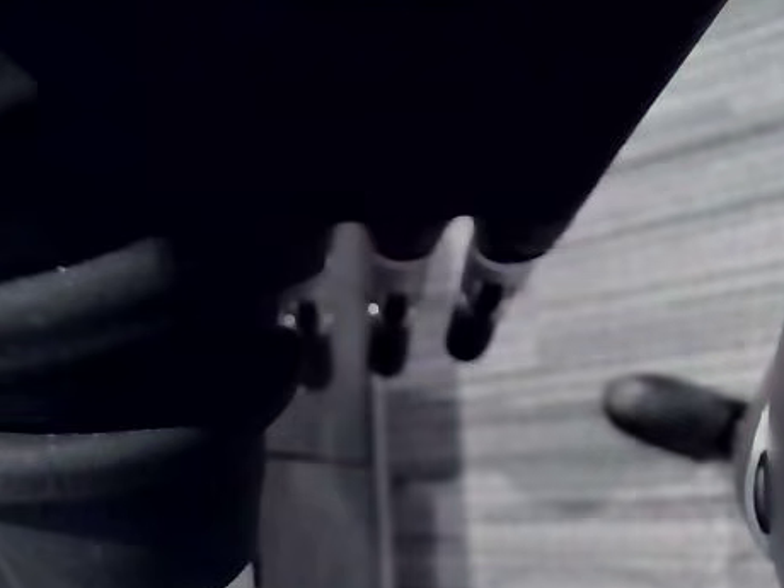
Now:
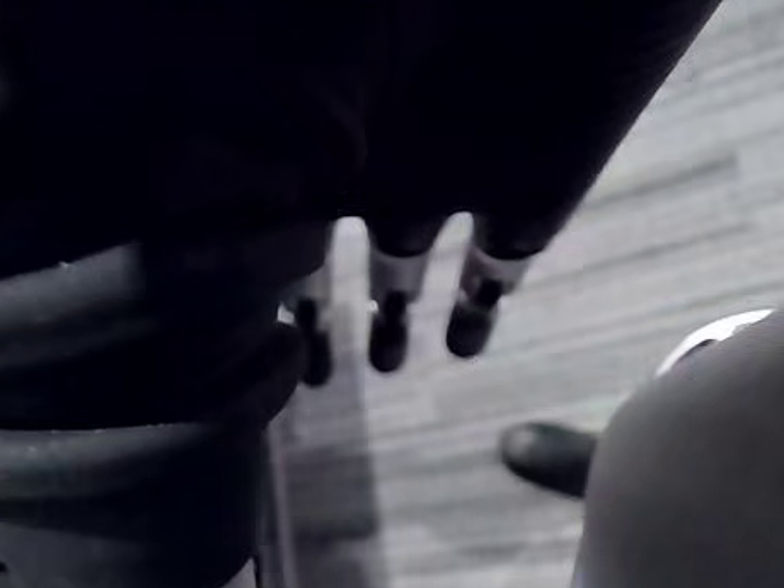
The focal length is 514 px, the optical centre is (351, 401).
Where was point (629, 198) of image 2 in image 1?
[782, 127]
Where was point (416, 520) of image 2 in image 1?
[500, 469]
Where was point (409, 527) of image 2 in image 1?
[491, 475]
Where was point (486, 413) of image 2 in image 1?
[590, 361]
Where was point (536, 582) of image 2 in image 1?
[628, 540]
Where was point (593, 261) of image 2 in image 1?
[733, 198]
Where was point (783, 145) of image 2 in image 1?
out of view
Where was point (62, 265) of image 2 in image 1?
on the gripper
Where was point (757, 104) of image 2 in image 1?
out of view
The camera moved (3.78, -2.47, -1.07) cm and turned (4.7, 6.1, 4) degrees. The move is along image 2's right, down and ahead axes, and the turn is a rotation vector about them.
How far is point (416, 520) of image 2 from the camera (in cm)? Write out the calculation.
Same point in image 1: (500, 469)
Lens distortion: small
With the camera's turn undone = (500, 469) rotated by (-4.7, -6.1, -4) degrees = (450, 502)
Parallax in x = 450 − 416 = 34 px
Pixels from centre = 450 − 351 = 99 px
Depth = (focal length × move right − pixels from centre × move ahead) / parallax = (514 × 3.78 − 99 × (-1.07)) / 34 = (1942.92 − (-105.93)) / 34 = 2048.85 / 34 = 60.3 cm
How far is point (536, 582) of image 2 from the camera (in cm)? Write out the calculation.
Same point in image 1: (628, 540)
Lens distortion: small
With the camera's turn undone = (628, 540) rotated by (-4.7, -6.1, -4) degrees = (577, 560)
Parallax in x = 577 − 536 = 41 px
Pixels from centre = 577 − 351 = 226 px
Depth = (focal length × move right − pixels from centre × move ahead) / parallax = (514 × 3.78 − 226 × (-1.07)) / 41 = (1942.92 − (-241.82)) / 41 = 2184.74 / 41 = 53.3 cm
